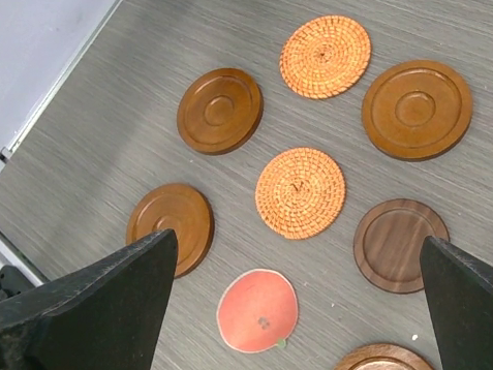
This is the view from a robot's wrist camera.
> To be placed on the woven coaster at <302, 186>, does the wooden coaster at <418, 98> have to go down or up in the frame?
Down
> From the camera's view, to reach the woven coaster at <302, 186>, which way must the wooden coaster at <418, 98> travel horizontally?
Left
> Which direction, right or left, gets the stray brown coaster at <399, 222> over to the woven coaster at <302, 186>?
Left
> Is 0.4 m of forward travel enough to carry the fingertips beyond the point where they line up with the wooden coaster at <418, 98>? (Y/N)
Y
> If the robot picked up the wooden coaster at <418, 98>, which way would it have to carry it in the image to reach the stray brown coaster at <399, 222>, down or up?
Down
